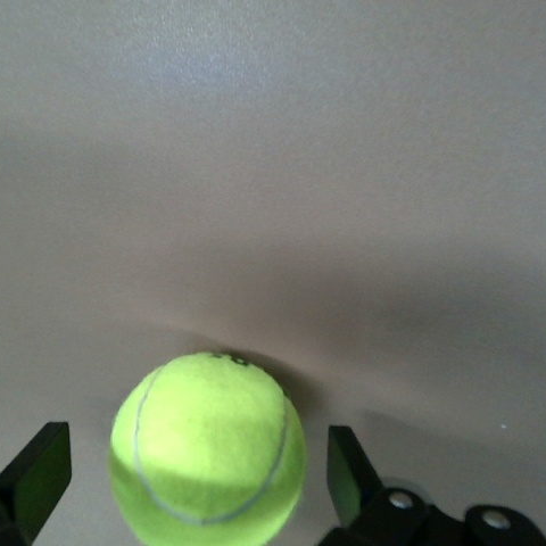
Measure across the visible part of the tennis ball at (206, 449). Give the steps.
Physical span ≈ 6.2 cm
Opposite edges: (109, 449), (305, 449)
Span in pixels = 305 − 109 = 196 px
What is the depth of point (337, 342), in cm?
15.7
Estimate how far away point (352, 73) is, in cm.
13.6
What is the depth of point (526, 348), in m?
0.14
